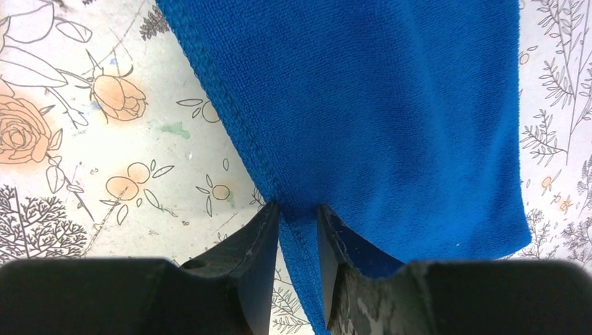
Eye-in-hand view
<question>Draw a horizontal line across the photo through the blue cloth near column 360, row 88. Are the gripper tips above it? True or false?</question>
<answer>False</answer>
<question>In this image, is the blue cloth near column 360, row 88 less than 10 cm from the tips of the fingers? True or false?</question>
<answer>True</answer>
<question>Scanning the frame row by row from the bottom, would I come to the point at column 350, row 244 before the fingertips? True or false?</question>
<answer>True</answer>
